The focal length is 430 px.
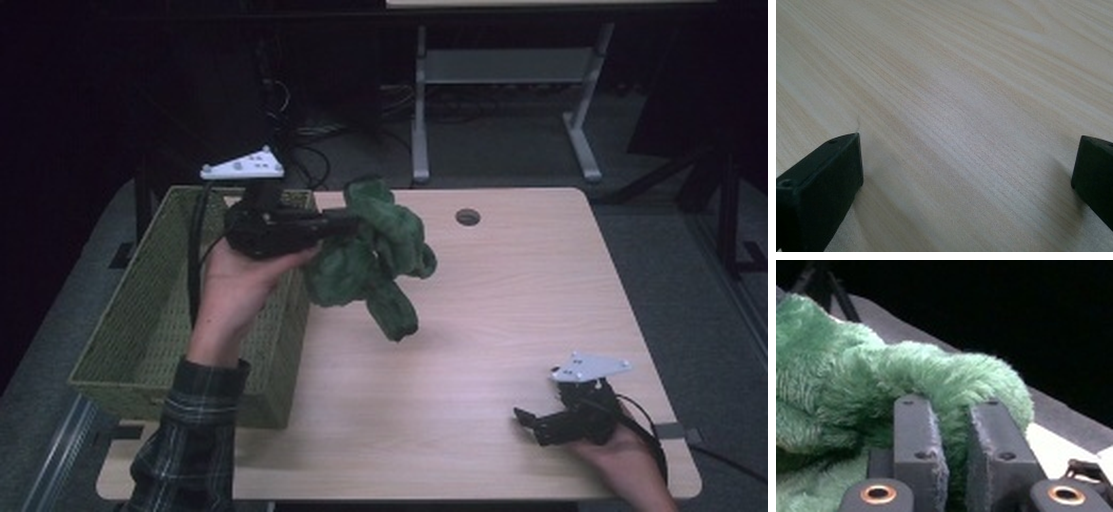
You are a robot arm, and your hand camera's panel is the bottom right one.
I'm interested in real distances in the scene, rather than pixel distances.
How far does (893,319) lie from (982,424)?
1.656 metres

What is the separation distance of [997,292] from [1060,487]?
129.3 cm

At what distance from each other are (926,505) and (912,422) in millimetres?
22

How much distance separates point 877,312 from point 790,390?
1654 mm

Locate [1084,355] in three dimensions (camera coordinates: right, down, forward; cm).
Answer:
(39.7, -8.6, 126.7)

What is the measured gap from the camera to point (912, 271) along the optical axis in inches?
57.25

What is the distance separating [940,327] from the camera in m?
1.497

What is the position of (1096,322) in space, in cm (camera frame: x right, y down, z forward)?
(40.9, -17.3, 120.7)

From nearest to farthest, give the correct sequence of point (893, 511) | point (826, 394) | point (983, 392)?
point (893, 511)
point (983, 392)
point (826, 394)

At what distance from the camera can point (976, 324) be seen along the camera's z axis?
4.634 ft

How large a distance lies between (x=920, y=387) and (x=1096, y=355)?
120.3cm

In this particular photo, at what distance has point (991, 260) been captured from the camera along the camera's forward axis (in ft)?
4.238

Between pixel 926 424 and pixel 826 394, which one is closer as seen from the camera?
pixel 926 424

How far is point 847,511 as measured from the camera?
0.065 m

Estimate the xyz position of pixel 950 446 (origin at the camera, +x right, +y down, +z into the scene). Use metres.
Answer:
(0.001, 0.016, 0.116)

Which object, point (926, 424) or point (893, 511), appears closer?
point (893, 511)

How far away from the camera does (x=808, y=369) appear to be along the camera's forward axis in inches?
5.53

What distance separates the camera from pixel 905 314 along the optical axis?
156.1 centimetres

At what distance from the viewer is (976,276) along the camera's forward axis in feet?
4.395

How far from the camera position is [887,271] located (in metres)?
1.515

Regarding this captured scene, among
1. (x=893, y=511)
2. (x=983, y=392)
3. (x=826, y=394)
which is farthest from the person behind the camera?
(x=826, y=394)
